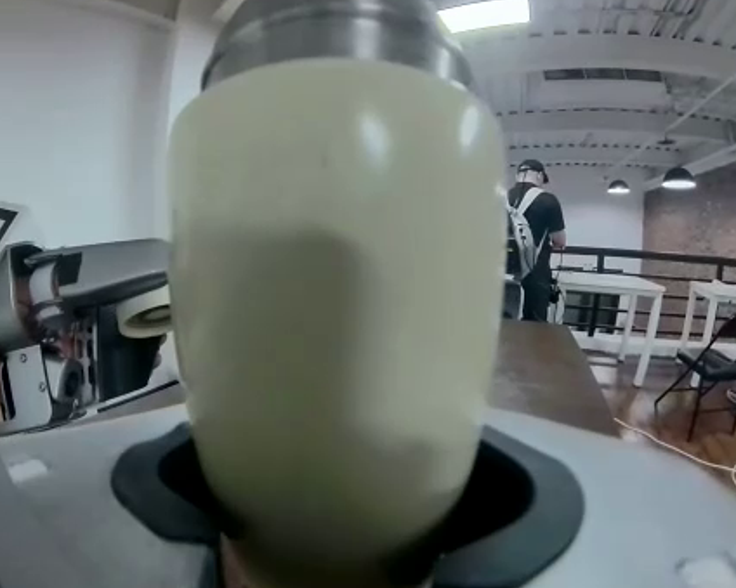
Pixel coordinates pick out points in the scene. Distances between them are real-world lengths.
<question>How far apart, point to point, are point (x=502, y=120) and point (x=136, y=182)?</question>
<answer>480.2 cm</answer>
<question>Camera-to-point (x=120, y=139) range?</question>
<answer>97.6 cm</answer>
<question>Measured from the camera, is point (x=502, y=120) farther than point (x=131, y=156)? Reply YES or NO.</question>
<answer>YES</answer>
